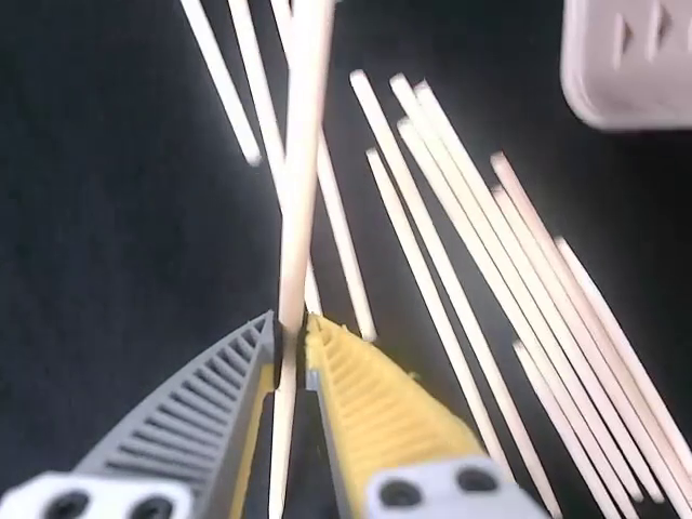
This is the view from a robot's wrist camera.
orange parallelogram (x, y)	Can't see any orange parallelogram.
